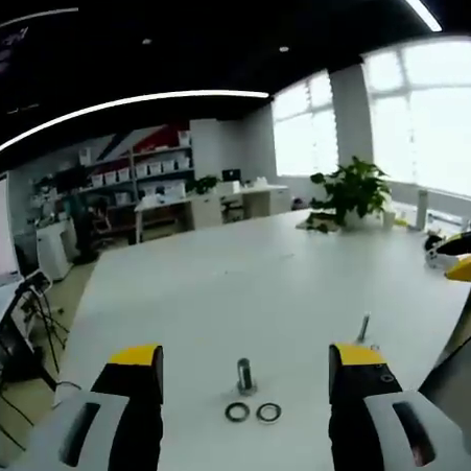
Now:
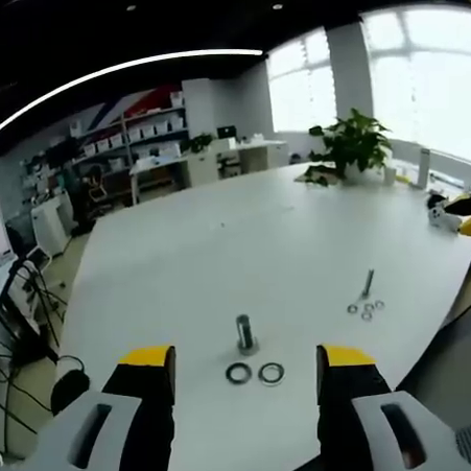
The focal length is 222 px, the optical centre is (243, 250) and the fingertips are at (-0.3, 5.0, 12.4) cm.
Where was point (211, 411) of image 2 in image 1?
[209, 446]
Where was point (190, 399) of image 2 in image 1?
[189, 434]
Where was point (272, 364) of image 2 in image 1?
[269, 405]
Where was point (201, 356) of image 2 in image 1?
[201, 396]
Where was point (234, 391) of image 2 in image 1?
[232, 429]
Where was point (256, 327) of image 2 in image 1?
[255, 369]
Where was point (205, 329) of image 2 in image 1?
[206, 370]
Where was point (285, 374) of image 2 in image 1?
[282, 413]
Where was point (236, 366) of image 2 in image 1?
[235, 405]
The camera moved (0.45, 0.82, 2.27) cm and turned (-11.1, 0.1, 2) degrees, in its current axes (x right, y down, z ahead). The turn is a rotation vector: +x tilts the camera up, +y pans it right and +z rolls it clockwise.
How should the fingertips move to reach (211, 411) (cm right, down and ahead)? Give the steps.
Match in image 1: (209, 446)
Lens distortion: too large to triangulate
Depth ≈ 22.2 cm
Right of the camera ≈ -4.0 cm
Down from the camera ≈ 20.3 cm
Offset = (right, down, depth) - fingertips = (-4.0, 20.3, 22.2) - (-0.3, 5.0, 12.4) = (-3.7, 15.3, 9.8) cm
Between the fingers? no
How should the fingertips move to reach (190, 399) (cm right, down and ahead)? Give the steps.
Match in image 1: (189, 434)
Lens distortion: too large to triangulate
Depth ≈ 23.9 cm
Right of the camera ≈ -7.0 cm
Down from the camera ≈ 19.8 cm
Offset = (right, down, depth) - fingertips = (-7.0, 19.8, 23.9) - (-0.3, 5.0, 12.4) = (-6.7, 14.8, 11.5) cm
Between the fingers? no
